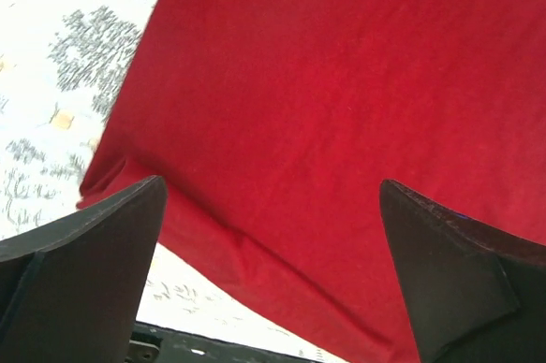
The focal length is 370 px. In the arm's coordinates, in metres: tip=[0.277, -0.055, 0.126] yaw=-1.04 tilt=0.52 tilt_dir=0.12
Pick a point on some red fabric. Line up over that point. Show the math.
Red fabric: pixel (324, 56)
Where the gripper would land: (238, 108)
Gap right in the image ~ 0.056 m
Gap up in the image ~ 0.033 m
Image right, in the arm's axes = (cos(yaw), sin(yaw)) = (cos(-1.04), sin(-1.04)) = (0.506, -0.862)
Image up, in the arm's axes = (-sin(yaw), cos(yaw)) = (0.862, 0.506)
Move = gap right * image right + gap up * image up = 0.056 * (0.506, -0.862) + 0.033 * (0.862, 0.506) = (0.057, -0.032) m
Goal = tip + move = (0.277, -0.055) + (0.057, -0.032) = (0.334, -0.087) m
Distance to move = sqrt(0.057**2 + (-0.032)**2) = 0.065 m
Lined up before moving (within 0.02 m)? 0.065 >= 0.02, so no
